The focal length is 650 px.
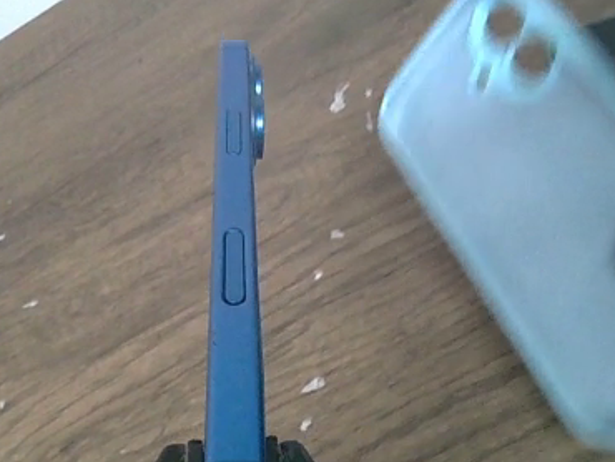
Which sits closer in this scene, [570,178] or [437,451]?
[570,178]

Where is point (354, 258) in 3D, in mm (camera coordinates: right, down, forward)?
(21, 13, 306)

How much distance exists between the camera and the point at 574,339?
8.82 inches

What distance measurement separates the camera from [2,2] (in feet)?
1.74

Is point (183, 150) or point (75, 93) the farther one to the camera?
point (75, 93)

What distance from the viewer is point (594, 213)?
0.21 m

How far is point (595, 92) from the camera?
0.669 ft

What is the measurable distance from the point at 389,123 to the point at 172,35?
0.24 meters

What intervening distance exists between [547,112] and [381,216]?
111 mm

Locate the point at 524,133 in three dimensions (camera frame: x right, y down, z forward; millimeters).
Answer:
(70, -32, 223)

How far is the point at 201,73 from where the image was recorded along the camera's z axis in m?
0.42

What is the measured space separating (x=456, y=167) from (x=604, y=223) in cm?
5.9

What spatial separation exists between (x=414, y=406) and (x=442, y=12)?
0.737 feet

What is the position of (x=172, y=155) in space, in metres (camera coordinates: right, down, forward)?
(-0.082, -0.046, 0.388)

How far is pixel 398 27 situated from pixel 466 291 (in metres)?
0.17

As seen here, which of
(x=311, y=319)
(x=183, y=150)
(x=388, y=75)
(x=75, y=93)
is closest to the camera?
(x=311, y=319)

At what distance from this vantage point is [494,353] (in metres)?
0.26

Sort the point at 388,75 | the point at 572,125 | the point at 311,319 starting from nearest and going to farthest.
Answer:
the point at 572,125, the point at 311,319, the point at 388,75

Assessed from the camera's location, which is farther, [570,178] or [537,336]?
[537,336]

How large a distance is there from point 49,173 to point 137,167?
7.3 centimetres

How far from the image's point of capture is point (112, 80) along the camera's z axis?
453 millimetres

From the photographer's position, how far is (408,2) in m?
0.39

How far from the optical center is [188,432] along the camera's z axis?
0.28 m
